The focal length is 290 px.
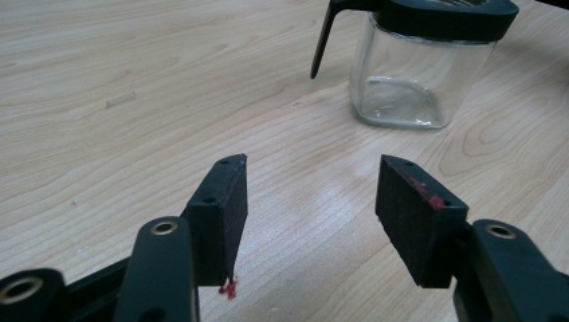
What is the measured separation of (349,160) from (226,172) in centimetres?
11.4

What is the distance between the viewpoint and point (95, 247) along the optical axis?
137mm

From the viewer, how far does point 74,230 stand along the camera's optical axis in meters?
0.143

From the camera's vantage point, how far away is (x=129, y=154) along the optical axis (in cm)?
17.9

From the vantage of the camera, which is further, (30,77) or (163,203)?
(30,77)

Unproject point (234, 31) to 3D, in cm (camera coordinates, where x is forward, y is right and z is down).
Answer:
(30.6, -5.3, -13.7)

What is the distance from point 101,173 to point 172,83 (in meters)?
0.098

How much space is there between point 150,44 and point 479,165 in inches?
11.51

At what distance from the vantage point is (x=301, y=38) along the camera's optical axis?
0.994ft

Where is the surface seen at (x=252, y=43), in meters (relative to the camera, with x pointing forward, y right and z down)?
(0.289, -0.032, -0.117)

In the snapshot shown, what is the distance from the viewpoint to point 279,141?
7.66 inches

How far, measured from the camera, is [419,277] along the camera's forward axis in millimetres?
75

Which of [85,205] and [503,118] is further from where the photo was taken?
[503,118]

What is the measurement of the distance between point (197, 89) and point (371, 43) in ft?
0.437

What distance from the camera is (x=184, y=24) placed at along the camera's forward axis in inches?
12.25

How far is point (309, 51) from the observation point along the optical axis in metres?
0.284

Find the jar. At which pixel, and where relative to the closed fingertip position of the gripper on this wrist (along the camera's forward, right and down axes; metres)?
[420, 74], offset (0.064, 0.073, -0.060)

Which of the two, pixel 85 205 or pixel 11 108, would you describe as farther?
pixel 11 108
